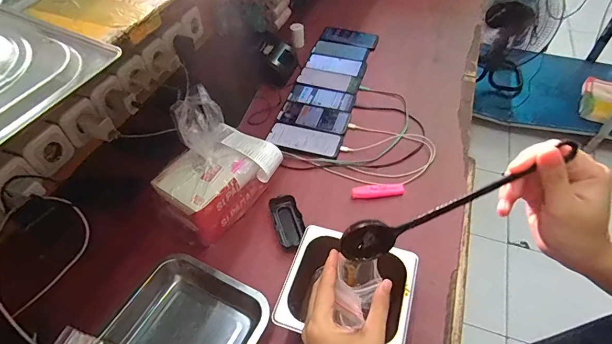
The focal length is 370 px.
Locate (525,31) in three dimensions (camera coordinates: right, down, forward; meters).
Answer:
(1.216, -0.777, 2.017)

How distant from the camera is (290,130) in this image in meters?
0.848

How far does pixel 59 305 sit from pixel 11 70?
0.447 metres

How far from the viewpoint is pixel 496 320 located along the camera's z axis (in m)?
1.298

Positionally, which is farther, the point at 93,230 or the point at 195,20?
the point at 195,20

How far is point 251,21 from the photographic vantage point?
1.130m

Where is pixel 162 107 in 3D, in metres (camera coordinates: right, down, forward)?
(-0.315, -0.141, 0.807)

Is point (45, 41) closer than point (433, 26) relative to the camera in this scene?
Yes

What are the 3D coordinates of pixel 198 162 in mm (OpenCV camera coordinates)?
(-185, -16, 631)

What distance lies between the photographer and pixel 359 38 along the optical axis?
1109 millimetres

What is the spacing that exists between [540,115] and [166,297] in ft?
6.464

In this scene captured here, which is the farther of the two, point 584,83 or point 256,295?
point 584,83

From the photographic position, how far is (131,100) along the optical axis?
77.1cm

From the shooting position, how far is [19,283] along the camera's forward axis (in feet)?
1.839

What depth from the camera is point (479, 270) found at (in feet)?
4.294

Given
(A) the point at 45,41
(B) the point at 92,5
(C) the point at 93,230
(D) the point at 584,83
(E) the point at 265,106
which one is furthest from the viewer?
(D) the point at 584,83

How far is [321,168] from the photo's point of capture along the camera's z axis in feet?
2.574

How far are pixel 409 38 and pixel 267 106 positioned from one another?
0.577 metres

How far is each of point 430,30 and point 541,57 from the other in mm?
1342

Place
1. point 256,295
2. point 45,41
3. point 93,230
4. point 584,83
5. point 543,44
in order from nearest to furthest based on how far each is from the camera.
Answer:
point 45,41 → point 256,295 → point 93,230 → point 584,83 → point 543,44

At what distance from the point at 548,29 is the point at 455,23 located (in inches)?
52.30

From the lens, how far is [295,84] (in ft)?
3.178

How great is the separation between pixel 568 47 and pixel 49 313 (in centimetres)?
271.7
